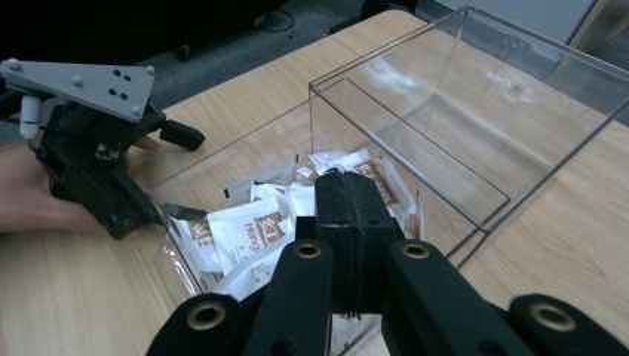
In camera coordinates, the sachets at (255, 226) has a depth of 9 in.
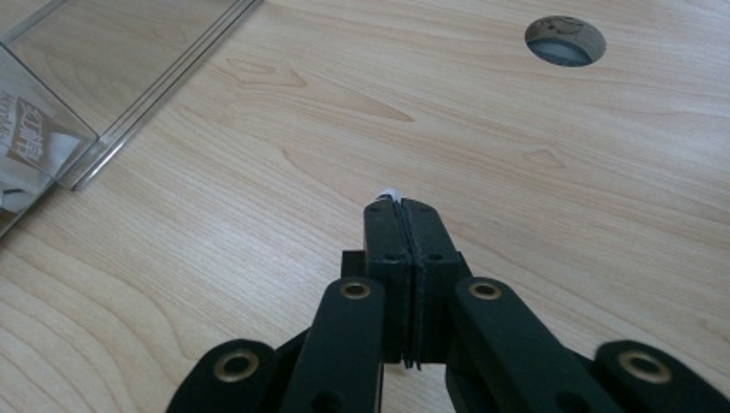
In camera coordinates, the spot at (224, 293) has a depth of 7 in.
